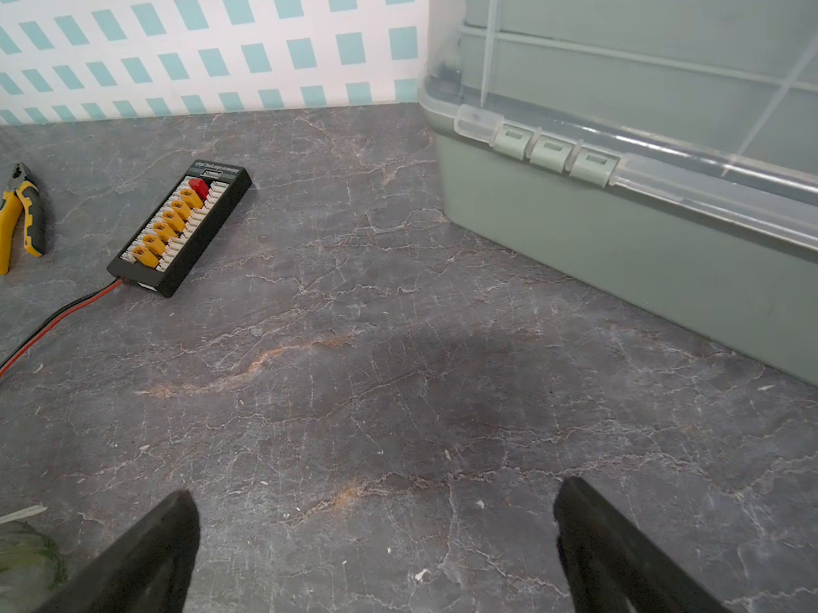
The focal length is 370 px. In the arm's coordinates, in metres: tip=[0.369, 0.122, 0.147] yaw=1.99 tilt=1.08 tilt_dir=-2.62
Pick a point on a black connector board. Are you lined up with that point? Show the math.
Black connector board: pixel (180, 233)
Spot straight below the gripper: (415, 556)
Gap right in the picture ≈ -0.209 m
Gap up in the picture ≈ 0.244 m
Picture right, in the arm's axes = (cos(yaw), sin(yaw)) = (cos(1.99), sin(1.99)) = (-0.407, 0.913)
Picture up, in the arm's axes = (-sin(yaw), cos(yaw)) = (-0.913, -0.407)
Move = gap right × picture right + gap up × picture up = -0.209 × (-0.407, 0.913) + 0.244 × (-0.913, -0.407) = (-0.138, -0.290) m
Target = tip + move = (0.369, 0.122) + (-0.138, -0.290) = (0.231, -0.168) m
Length of the move = √((-0.138)² + (-0.290)²) = 0.321 m
Lined up (within 0.02 m)? 0.321 ≥ 0.02, so no
